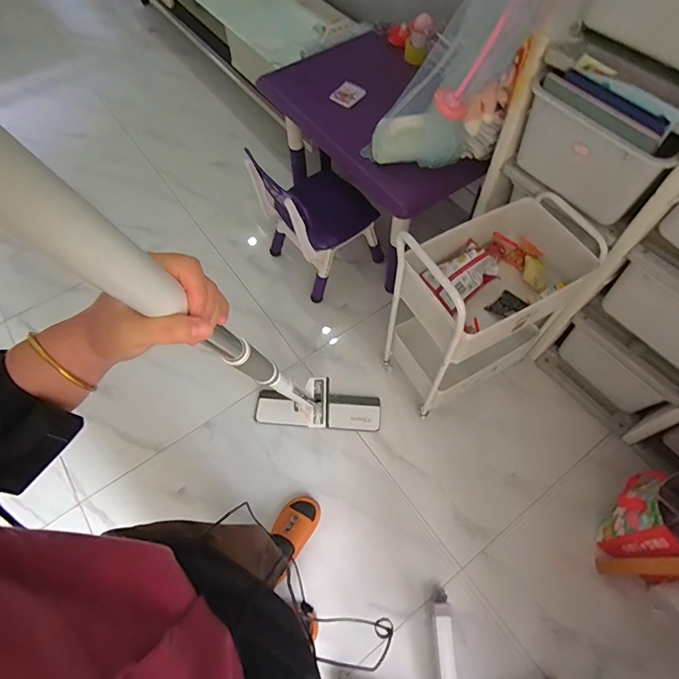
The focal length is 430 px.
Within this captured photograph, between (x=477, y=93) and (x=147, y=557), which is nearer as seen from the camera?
(x=147, y=557)

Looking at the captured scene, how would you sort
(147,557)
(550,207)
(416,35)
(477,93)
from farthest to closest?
(416,35), (550,207), (477,93), (147,557)

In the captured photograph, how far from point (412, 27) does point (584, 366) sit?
1.20 metres

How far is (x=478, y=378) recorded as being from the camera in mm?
1256

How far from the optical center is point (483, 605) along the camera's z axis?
113.8cm

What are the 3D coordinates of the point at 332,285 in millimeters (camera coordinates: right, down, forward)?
(-28, -199, 1601)

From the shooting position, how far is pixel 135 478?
1316 millimetres

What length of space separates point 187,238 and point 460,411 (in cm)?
131.1

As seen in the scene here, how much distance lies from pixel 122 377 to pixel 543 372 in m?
1.49

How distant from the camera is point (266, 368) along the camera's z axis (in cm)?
59.5

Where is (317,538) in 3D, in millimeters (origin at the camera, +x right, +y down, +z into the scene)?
(-65, 580, 1257)

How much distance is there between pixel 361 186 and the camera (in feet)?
5.68

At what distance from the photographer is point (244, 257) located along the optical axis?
1.76 m

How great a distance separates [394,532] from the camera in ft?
4.11

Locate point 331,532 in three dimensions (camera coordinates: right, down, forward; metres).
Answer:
(-0.023, 0.566, 1.264)

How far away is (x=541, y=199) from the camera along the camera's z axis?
42.02 inches

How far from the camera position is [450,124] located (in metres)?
1.08

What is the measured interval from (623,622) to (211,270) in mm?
1739

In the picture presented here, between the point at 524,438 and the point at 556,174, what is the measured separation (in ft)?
2.60

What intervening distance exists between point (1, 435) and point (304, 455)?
3.644 feet

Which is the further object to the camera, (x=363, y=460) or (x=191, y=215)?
(x=191, y=215)

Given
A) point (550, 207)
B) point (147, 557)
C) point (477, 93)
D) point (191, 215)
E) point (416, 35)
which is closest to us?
point (147, 557)

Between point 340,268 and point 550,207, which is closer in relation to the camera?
point 550,207
